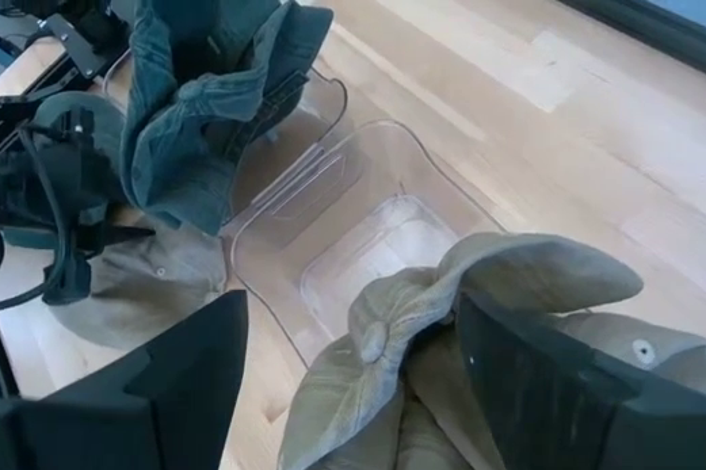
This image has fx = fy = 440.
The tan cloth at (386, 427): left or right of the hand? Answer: right
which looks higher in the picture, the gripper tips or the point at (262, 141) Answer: the point at (262, 141)
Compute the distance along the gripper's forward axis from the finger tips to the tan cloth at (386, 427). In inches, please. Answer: about 3.3 in
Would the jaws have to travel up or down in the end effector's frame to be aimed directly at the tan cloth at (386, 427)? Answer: down
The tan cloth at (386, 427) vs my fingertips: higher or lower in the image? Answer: lower
